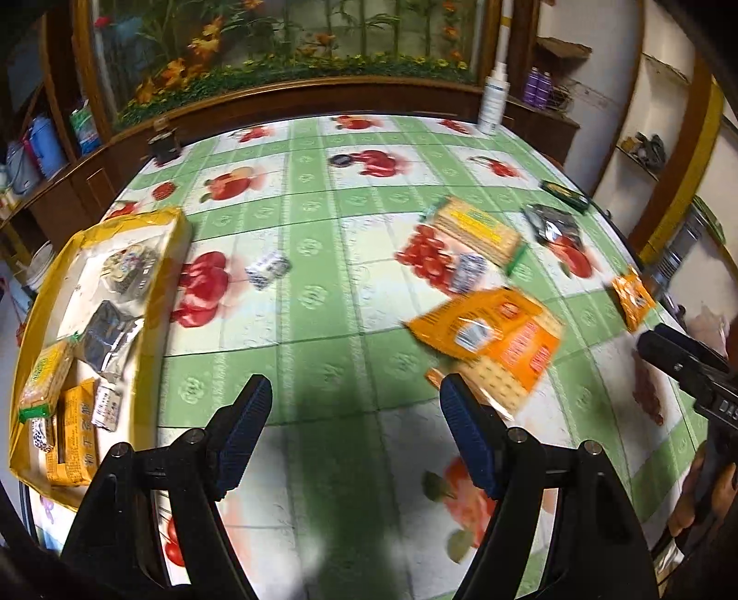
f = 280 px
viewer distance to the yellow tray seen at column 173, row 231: 223 mm
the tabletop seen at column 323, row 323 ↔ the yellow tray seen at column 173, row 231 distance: 169 mm
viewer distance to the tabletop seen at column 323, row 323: 212 mm
